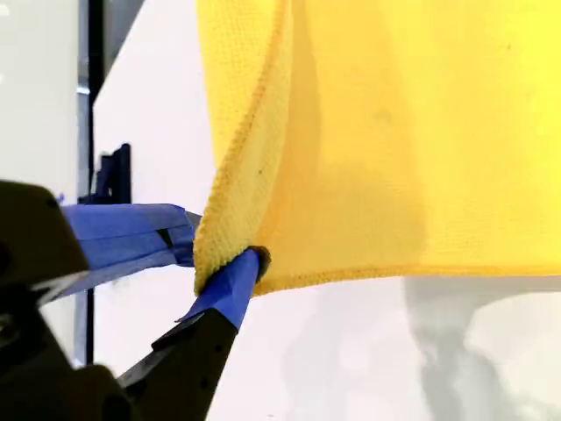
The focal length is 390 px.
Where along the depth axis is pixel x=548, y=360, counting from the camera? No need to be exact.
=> 7 in
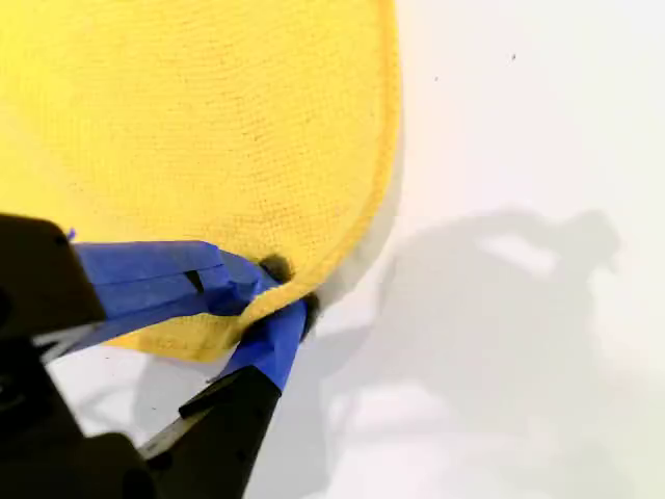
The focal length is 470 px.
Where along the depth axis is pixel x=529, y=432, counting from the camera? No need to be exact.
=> 5 in
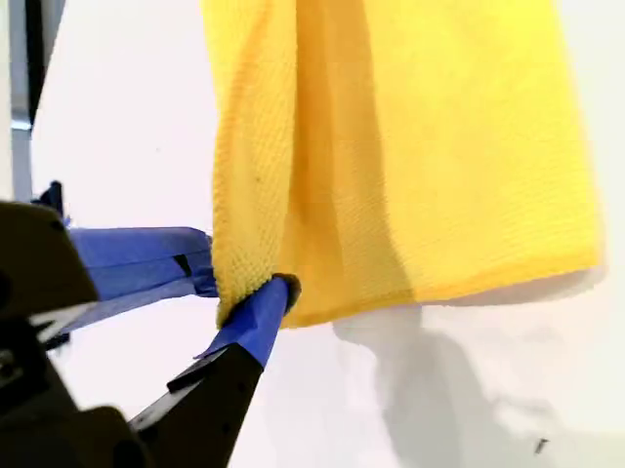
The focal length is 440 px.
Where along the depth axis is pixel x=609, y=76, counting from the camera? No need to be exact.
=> 5 in
